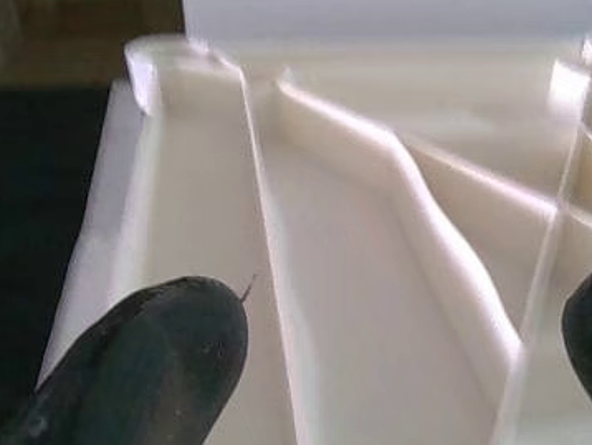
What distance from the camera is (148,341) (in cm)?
7.6

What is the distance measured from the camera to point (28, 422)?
62 mm

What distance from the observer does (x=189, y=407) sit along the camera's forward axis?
8.1 centimetres

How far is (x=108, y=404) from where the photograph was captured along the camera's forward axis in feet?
0.213

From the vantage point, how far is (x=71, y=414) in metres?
0.063

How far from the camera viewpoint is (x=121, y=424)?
0.064 m

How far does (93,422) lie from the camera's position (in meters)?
0.063
